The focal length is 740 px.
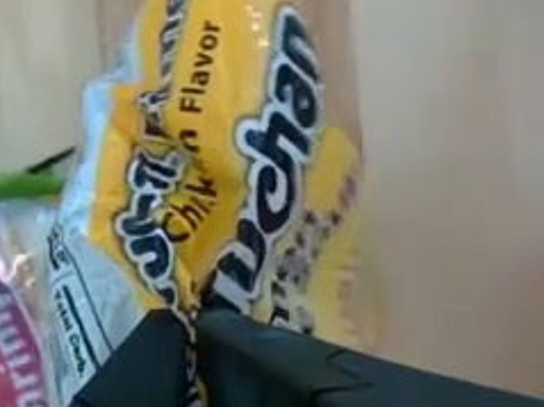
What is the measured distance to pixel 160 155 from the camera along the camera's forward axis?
117 mm

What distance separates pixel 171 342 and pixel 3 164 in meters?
0.145

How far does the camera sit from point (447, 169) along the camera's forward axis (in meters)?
0.233

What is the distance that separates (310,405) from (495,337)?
0.175 meters

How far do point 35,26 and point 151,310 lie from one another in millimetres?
148

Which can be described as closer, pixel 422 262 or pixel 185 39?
pixel 185 39

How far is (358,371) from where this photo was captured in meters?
0.073

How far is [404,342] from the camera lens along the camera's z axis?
226 mm

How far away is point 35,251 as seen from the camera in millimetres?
179

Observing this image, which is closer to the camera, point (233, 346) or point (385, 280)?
point (233, 346)

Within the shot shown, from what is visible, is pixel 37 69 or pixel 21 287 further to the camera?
pixel 37 69

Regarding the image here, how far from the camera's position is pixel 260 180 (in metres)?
0.115

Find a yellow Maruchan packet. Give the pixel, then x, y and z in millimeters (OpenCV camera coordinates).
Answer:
(233, 142), at (-6, -9, 114)

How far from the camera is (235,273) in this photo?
0.110 m

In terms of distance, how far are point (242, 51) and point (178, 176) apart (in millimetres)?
23

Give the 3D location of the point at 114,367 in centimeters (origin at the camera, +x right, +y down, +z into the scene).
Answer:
(-1.8, 1.8, 8.0)

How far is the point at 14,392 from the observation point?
172 millimetres

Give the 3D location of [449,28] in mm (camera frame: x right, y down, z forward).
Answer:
(51, -53, 238)
